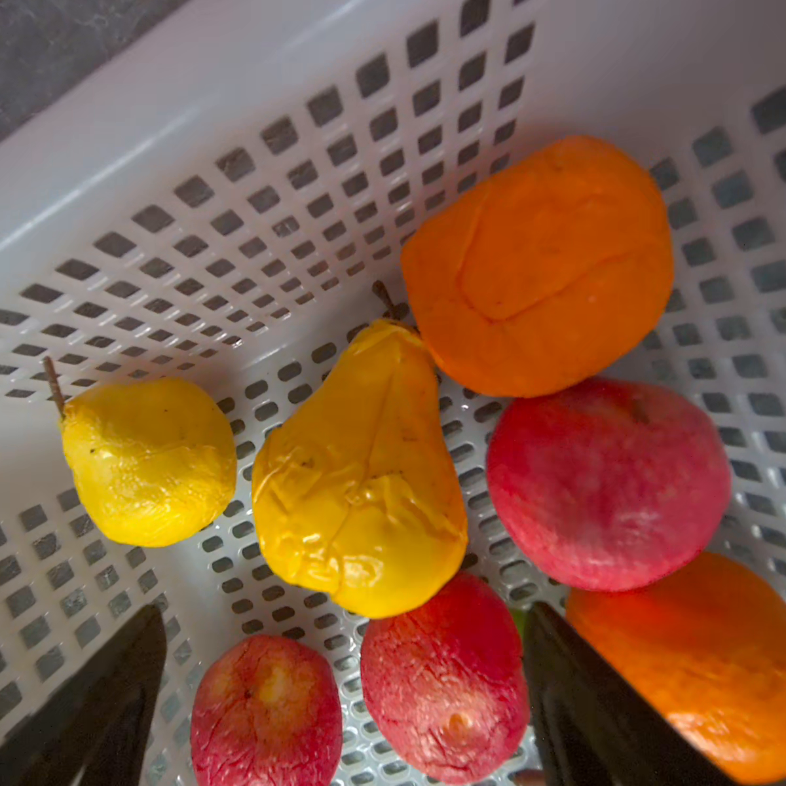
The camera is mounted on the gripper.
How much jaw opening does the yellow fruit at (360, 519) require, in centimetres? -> Best guess: 5.7cm.
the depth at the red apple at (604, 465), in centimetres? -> I'd estimate 10.8cm.
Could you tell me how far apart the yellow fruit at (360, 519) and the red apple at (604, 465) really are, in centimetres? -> Straight line: 6.1cm.
